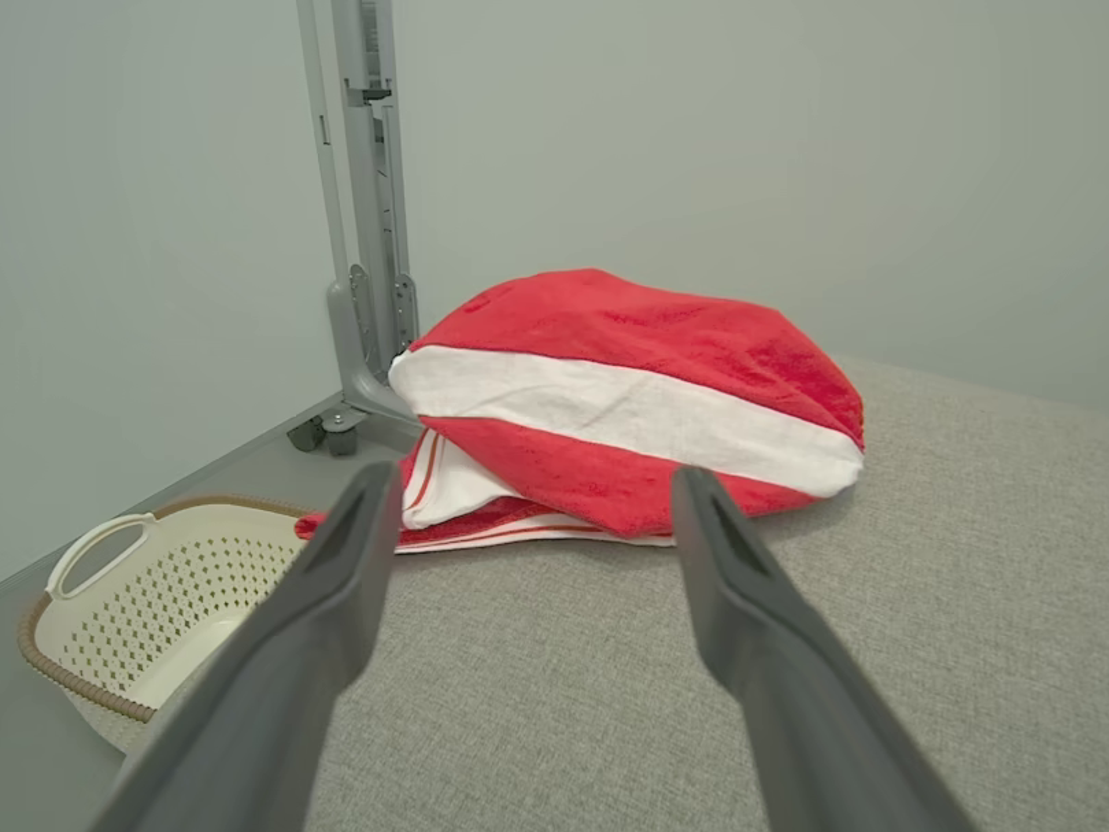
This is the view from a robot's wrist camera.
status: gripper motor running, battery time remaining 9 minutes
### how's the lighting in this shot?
it's soft and even, with no harsh shadows.

### So how far away from us is the item at (625, 388) in this picture? Roughly is fine. Don't use digits.
Three hundred five millimetres

### Longest visible extent of the item at (625, 388)? Roughly is fine. Don't use digits.
Two hundred fourteen millimetres

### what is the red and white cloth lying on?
a grey fabric-covered surface

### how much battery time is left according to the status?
9 minutes

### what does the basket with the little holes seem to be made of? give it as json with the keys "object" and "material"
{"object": "basket", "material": "plastic"}

